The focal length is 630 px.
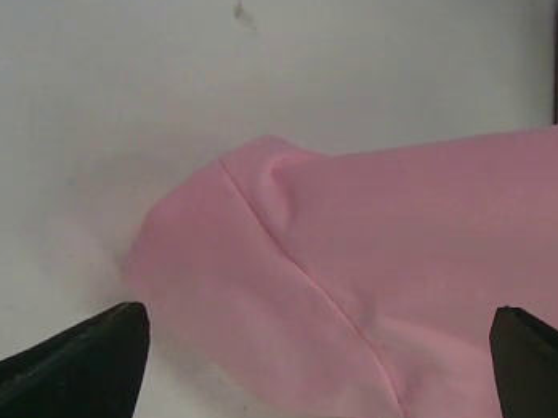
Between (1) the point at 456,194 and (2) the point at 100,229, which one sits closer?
(1) the point at 456,194

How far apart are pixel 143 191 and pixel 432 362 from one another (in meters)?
0.184

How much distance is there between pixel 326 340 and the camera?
0.271m

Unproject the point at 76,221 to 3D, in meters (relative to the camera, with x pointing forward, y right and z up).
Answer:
(0.325, -0.101, -0.007)

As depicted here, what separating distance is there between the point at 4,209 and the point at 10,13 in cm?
9.5

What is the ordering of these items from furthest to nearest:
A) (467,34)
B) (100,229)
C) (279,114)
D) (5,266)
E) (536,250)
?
1. (467,34)
2. (279,114)
3. (100,229)
4. (5,266)
5. (536,250)

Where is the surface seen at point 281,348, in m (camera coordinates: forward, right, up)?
(0.285, 0.001, -0.064)

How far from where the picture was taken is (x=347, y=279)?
254mm

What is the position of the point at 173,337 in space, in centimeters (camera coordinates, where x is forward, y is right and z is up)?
(35.1, -5.8, -7.1)

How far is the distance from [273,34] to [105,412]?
13.30 inches

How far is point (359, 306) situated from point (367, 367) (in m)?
0.031

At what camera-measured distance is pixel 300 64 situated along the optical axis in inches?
17.21

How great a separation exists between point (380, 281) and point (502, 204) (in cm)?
5.7

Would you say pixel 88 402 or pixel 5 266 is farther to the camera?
pixel 5 266

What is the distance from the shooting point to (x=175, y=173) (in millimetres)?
365

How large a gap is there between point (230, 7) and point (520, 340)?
0.333 meters

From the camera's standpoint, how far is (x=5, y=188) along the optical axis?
30.7 cm

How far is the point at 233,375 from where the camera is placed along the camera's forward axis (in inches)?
12.31

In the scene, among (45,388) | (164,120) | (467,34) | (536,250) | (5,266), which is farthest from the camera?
(467,34)

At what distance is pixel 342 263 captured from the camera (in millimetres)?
253

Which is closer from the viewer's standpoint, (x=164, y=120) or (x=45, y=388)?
(x=45, y=388)

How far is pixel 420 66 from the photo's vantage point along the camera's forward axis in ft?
1.717

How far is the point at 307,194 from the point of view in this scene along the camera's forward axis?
25.7 cm
